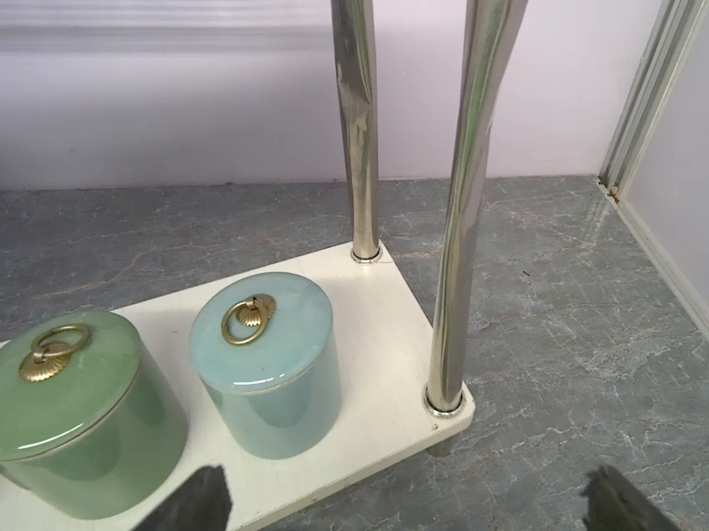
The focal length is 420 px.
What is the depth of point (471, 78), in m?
0.15
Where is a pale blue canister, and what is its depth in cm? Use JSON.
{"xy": [262, 339], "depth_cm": 22.7}
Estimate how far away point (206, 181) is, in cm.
60.7
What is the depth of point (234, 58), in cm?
51.0
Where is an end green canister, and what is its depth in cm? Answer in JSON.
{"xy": [71, 415], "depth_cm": 20.0}
